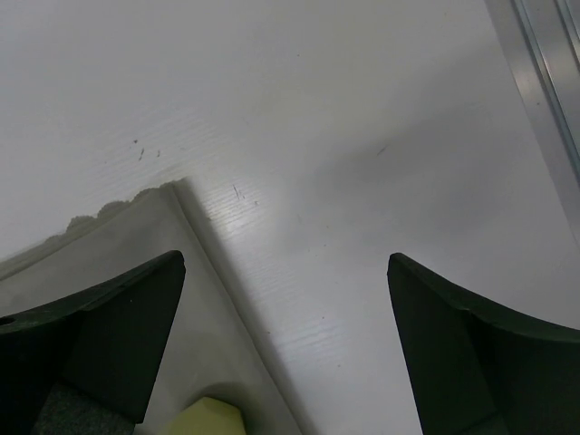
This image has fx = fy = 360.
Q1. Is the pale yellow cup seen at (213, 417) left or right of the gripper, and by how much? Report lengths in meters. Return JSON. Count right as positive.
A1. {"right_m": -0.061}

